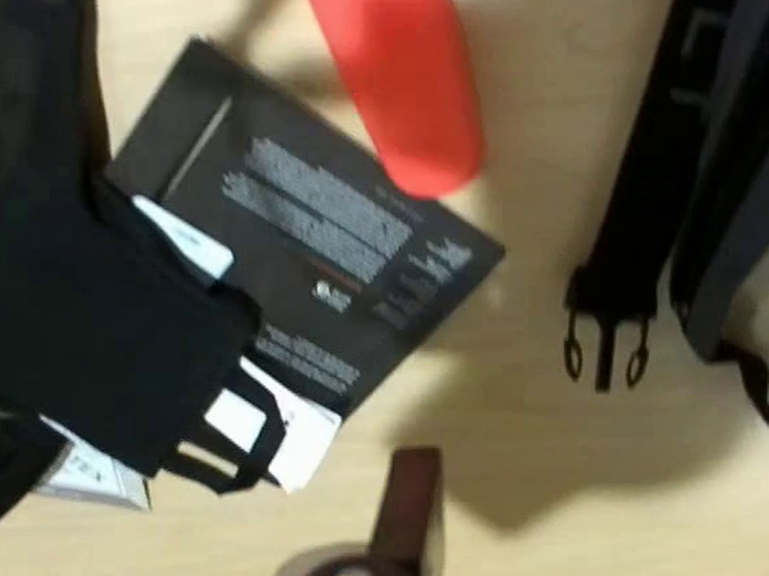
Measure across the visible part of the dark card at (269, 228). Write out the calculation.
True size ≈ 12.6 cm
Edge pixels: (133, 129), (424, 340)
Size in the image = √((424 − 133)² + (340 − 129)²) = 359 px
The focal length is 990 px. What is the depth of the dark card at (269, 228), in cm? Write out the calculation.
Distance = focal length × true size / size in the image = 990 × 12.6 / 359 = 34.7 cm
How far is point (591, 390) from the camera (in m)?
0.40
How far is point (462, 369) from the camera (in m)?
0.39
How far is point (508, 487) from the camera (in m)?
0.43
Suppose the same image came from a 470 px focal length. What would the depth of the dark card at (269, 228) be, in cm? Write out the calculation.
Distance = focal length × true size / size in the image = 470 × 12.6 / 359 = 16.5 cm
